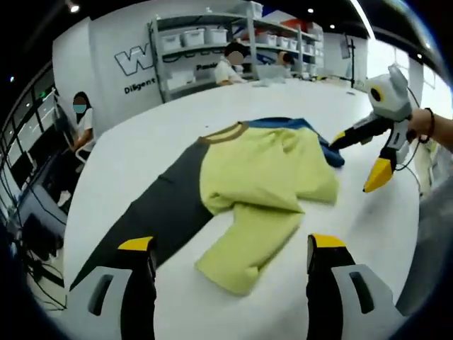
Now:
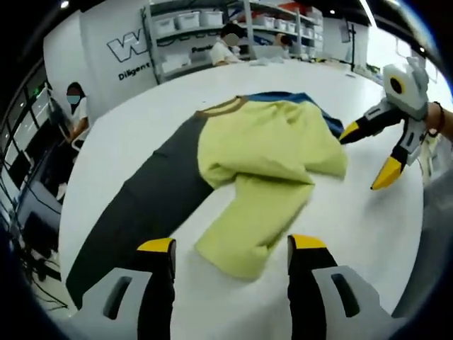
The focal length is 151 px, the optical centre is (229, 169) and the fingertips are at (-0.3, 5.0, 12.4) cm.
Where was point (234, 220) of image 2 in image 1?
[231, 244]
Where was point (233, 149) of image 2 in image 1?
[233, 178]
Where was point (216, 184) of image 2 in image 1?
[215, 211]
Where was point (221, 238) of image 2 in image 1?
[219, 259]
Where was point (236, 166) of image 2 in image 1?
[234, 196]
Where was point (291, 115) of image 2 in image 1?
[288, 144]
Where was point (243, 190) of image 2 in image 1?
[240, 217]
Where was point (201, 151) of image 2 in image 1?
[203, 177]
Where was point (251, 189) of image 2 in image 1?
[247, 216]
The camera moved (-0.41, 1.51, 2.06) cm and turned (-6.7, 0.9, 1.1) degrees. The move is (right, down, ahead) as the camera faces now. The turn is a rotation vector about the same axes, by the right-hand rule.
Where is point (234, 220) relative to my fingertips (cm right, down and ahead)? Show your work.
Match in image 1: (231, 244)
Lens distortion: small
Corrected for the turn = (231, 244) rotated by (6.7, -0.9, -1.1) degrees = (230, 223)
Disparity in x = 230 - 234 = -4 px, too small to triangulate
Estimated depth ≈ 14.5 cm
Right of the camera ≈ 0.6 cm
Down from the camera ≈ 5.1 cm
From the fingertips = (right, down, depth) - fingertips = (0.6, 5.1, 14.5) - (-0.3, 5.0, 12.4) = (0.9, 0.1, 2.1) cm
Between the fingers? no
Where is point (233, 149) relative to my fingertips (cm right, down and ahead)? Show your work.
Match in image 1: (233, 178)
Lens distortion: small
Corrected for the turn = (233, 178) rotated by (6.7, -0.9, -1.1) degrees = (231, 160)
Disparity in y = 160 - 149 = 11 px
Pixels from centre = 160 - 169 = -9 px
Depth = (focal length * move down - pixels from centre * move ahead) / disparity = (151 * 1.51 - (-9) * 2.06) / 11 = (228.01 - (-18.54)) / 11 = 246.55 / 11 = 22.4 cm
Right of the camera ≈ 0.7 cm
Down from the camera ≈ -3.1 cm
From the fingertips = (right, down, depth) - fingertips = (0.7, -3.1, 22.4) - (-0.3, 5.0, 12.4) = (1.0, -8.1, 10.0) cm
Between the fingers? no
